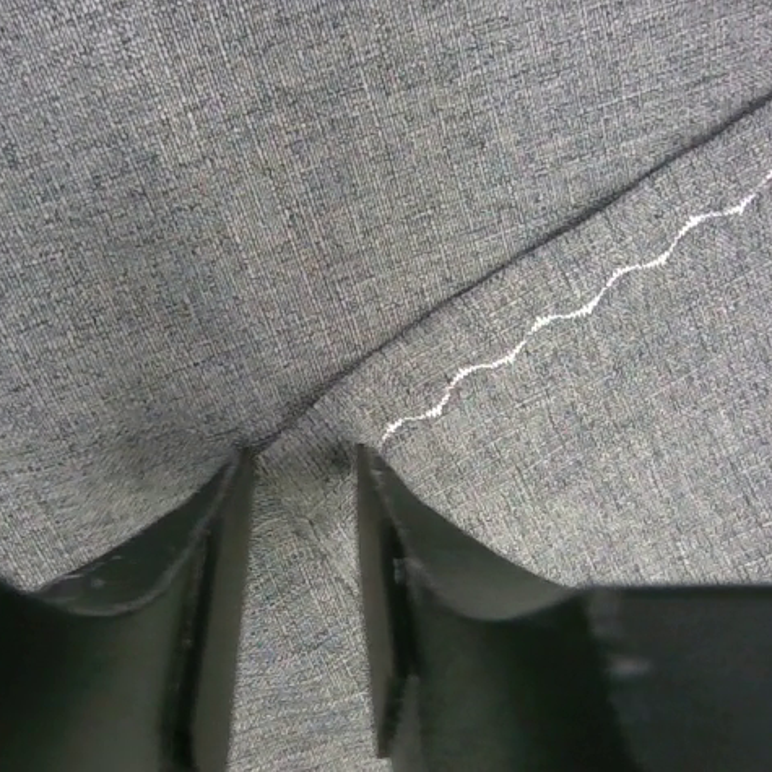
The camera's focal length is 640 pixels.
How far is the cloth at pixel <111, 239> from where the picture was taken? In inches, please. Digits only. Answer: 5.2
Compared with the jaws, is the cloth at pixel <111, 239> on the left or the right? Answer: left
